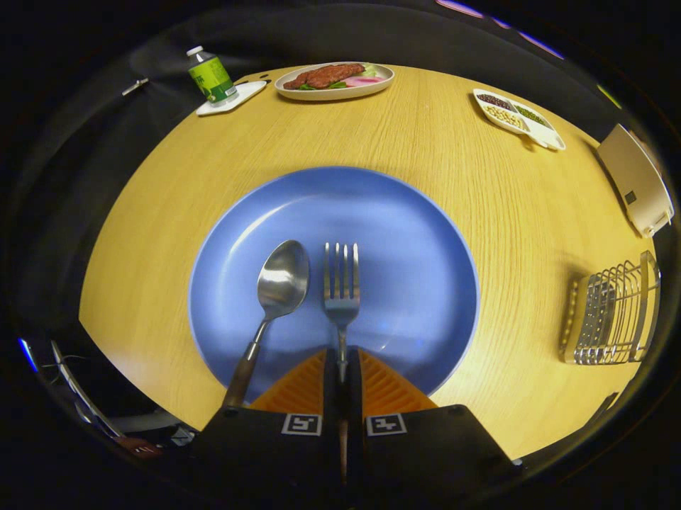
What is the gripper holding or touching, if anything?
The gripper has a metal fork between its fingers.
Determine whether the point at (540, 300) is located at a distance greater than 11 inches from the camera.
No
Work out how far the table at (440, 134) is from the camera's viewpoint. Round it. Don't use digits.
Nine inches
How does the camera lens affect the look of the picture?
It gives a wide fisheye view with curved edges and dark corners.
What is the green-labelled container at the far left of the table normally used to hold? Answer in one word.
Drink
